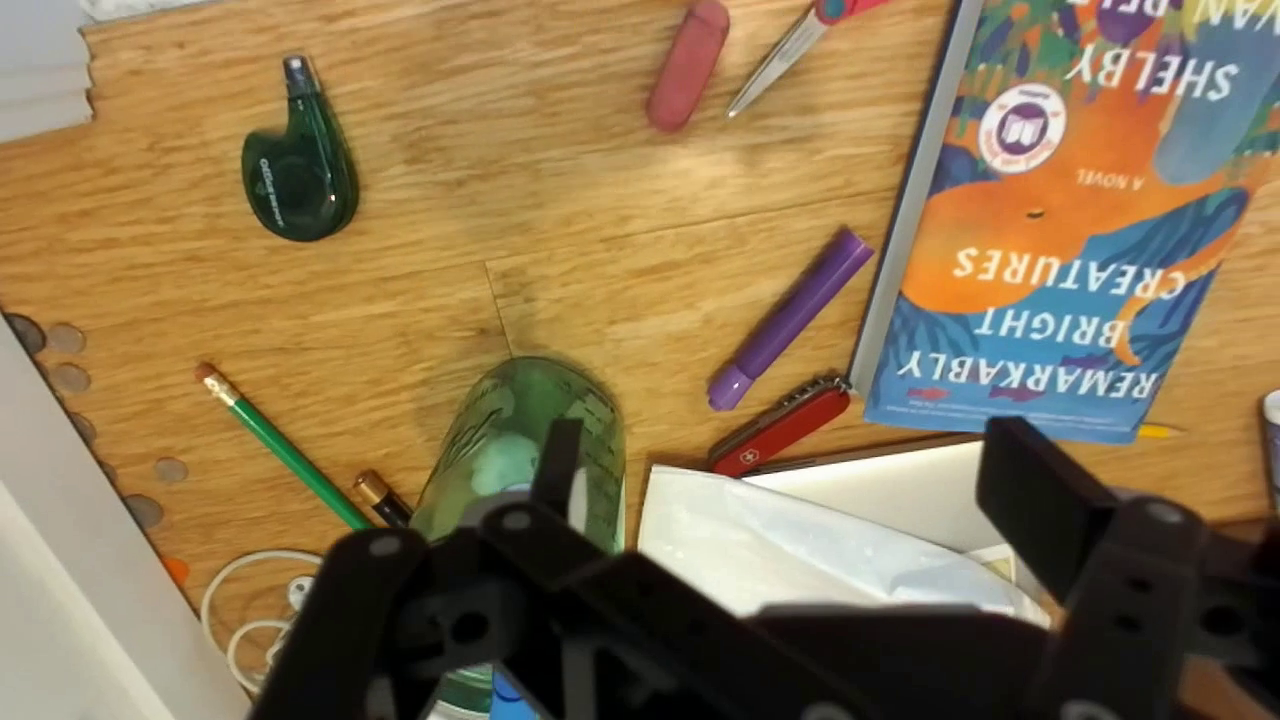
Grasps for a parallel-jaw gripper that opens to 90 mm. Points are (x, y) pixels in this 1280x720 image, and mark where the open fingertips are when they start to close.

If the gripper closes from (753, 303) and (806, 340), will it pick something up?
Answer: Yes

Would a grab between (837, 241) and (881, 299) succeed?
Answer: No

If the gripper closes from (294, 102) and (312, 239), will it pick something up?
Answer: No

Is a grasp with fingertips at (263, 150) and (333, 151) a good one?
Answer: No

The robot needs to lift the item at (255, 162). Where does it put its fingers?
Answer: [[224, 151], [372, 150]]

